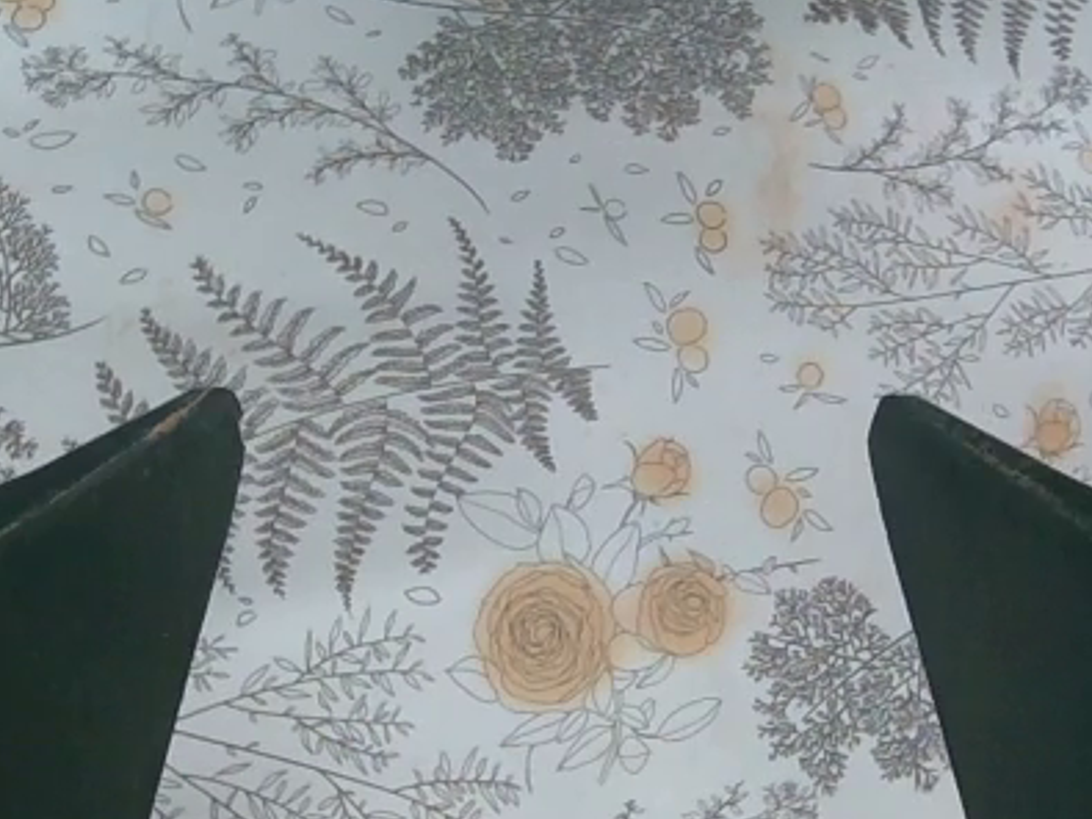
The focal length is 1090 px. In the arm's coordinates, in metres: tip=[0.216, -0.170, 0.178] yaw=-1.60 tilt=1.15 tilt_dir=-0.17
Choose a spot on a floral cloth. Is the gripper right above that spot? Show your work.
Floral cloth: at (565, 56)
Spot straight below the gripper: (381, 494)
Gap right in the picture: about 0.049 m
Gap up in the picture: about 0.134 m
Picture right, in the arm's axes = (cos(yaw), sin(yaw)) = (cos(-1.60), sin(-1.60)) = (-0.029, -1.000)
Picture up, in the arm's axes = (-sin(yaw), cos(yaw)) = (1.000, -0.029)
Move = gap right * picture right + gap up * picture up = 0.049 * (-0.029, -1.000) + 0.134 * (1.000, -0.029) = (0.133, -0.053) m
New position = tip + move = (0.216, -0.170) + (0.133, -0.053) = (0.349, -0.223) m
Length of the move = sqrt(0.133^2 + (-0.053)^2) = 0.143 m
Lined up (within 0.02 m)? 0.143 >= 0.02, so no
